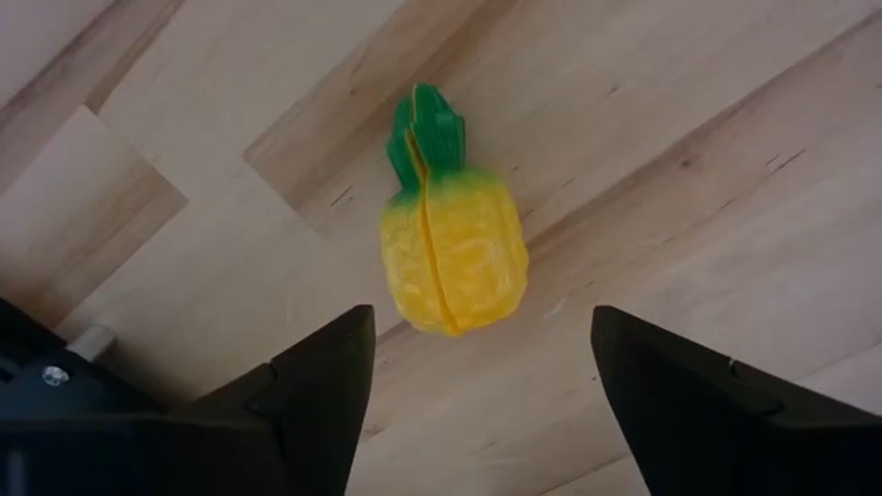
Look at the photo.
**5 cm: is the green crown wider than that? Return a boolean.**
false

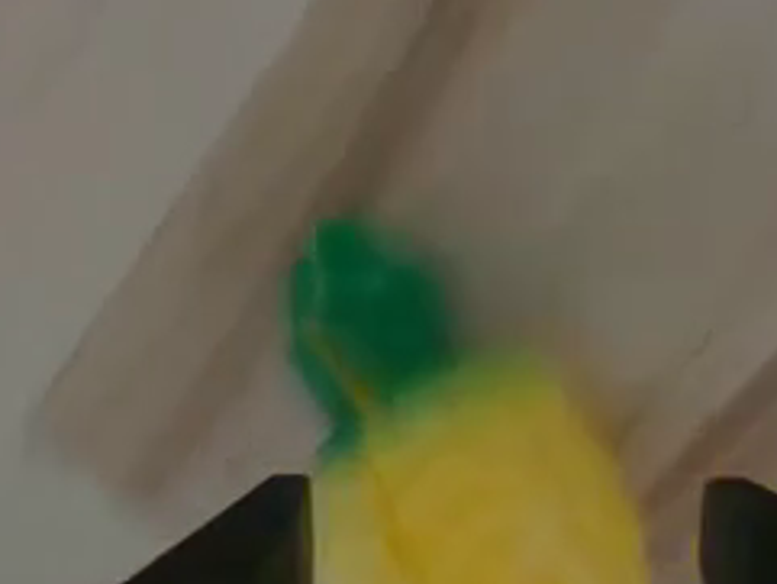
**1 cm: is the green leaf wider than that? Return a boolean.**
true

